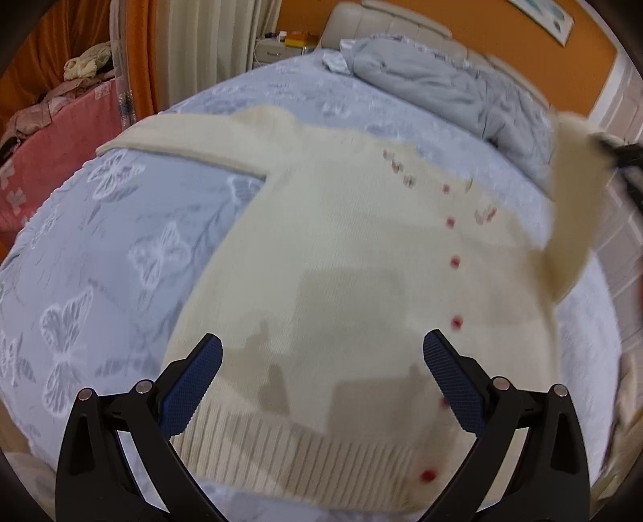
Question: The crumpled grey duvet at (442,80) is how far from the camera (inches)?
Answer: 30.0

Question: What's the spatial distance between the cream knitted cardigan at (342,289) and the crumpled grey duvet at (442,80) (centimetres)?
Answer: 109.1

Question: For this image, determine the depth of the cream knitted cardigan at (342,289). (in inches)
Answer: 9.0

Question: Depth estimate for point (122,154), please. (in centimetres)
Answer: 27.2

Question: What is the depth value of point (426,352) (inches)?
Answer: 4.2

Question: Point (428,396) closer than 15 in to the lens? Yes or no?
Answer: yes

